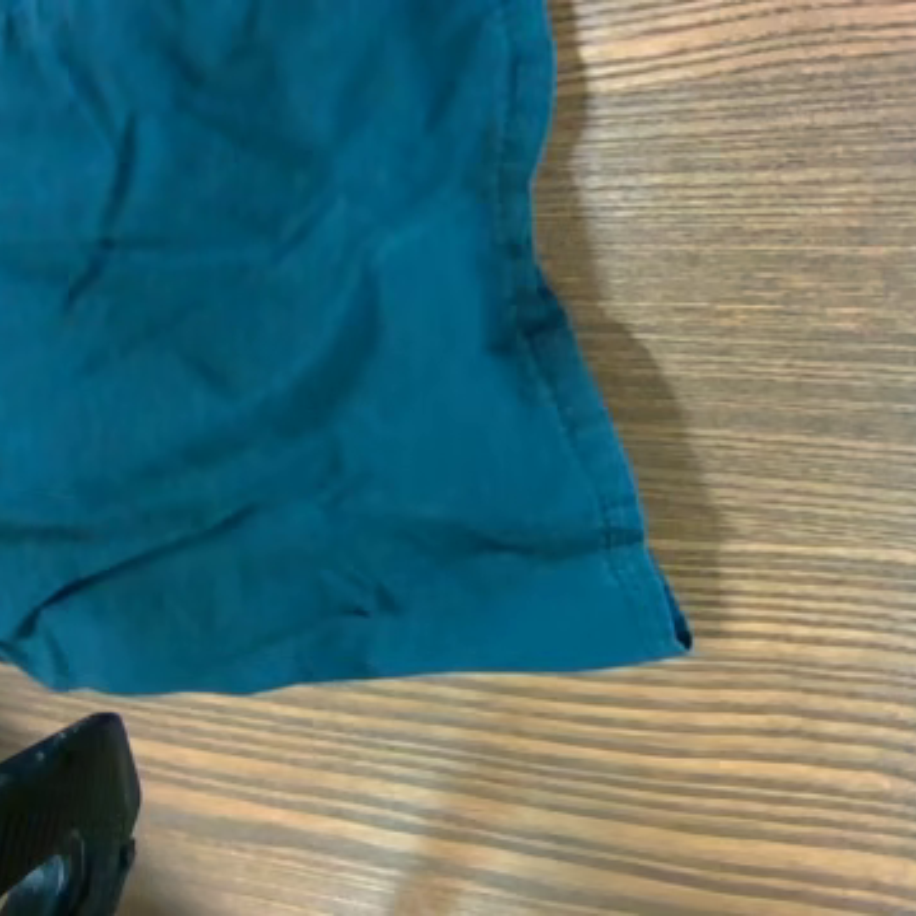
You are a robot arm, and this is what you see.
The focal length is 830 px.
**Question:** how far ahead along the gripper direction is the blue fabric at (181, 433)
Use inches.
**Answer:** Roughly 6.6 inches

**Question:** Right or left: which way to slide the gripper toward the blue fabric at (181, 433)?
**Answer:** Left

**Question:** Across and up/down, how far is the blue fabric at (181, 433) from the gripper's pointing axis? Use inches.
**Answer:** Left by 4.6 inches / down by 1.2 inches

